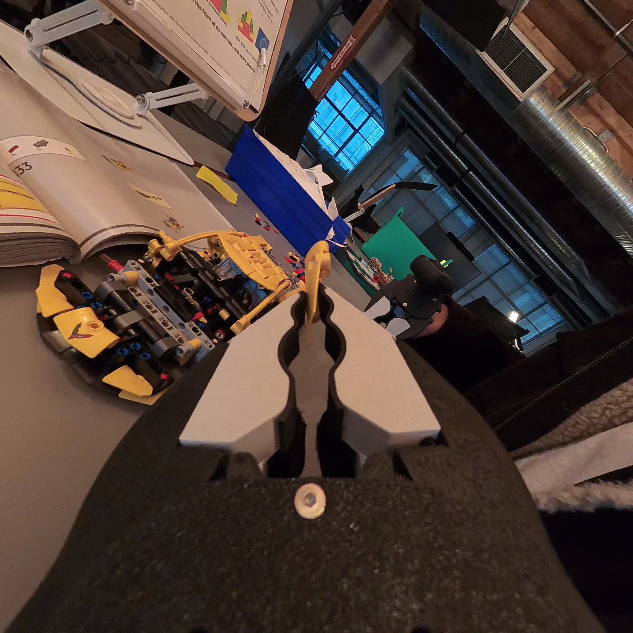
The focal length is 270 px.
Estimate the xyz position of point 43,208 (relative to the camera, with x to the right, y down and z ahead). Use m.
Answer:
(-0.171, -0.067, 0.166)

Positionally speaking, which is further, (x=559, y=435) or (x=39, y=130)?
(x=559, y=435)

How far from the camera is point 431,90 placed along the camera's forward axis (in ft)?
15.315

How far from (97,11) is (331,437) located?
494mm

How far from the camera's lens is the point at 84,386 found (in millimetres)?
144

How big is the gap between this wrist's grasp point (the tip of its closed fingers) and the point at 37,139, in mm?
236

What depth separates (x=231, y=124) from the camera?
4383mm

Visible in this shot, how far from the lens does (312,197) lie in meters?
0.608

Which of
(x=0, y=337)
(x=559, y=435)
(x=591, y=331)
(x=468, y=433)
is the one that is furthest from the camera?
(x=591, y=331)

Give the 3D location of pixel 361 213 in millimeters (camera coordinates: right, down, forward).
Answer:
(281, -646, 1661)

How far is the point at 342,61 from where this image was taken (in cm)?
365.0

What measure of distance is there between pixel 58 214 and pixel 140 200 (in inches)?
3.75

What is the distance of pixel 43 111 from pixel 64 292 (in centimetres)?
18.8

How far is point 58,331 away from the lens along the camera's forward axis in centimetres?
14.6

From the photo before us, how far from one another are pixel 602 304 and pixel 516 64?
4.098 metres

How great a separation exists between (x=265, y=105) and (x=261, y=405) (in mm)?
871

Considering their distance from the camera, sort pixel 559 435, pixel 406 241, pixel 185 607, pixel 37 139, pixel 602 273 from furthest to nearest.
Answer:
pixel 602 273 > pixel 406 241 > pixel 559 435 > pixel 37 139 > pixel 185 607

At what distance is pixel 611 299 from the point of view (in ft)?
13.994

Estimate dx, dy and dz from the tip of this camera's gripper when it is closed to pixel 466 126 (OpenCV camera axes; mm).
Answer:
(2595, -3276, 4437)

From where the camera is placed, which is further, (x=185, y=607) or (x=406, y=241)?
(x=406, y=241)

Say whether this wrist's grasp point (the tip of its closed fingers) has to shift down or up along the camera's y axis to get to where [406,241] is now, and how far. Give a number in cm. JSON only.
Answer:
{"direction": "up", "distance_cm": 38.6}

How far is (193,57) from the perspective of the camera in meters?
0.313

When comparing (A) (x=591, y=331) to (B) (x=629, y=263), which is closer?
(A) (x=591, y=331)

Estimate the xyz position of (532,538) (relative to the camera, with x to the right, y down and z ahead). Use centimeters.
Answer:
(3.9, 4.0, 4.8)

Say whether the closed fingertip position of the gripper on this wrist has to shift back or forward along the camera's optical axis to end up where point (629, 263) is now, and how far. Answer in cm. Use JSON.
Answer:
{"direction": "forward", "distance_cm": 374.4}

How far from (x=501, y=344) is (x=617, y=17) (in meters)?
4.066

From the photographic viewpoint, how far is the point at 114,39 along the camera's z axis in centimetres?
248.3
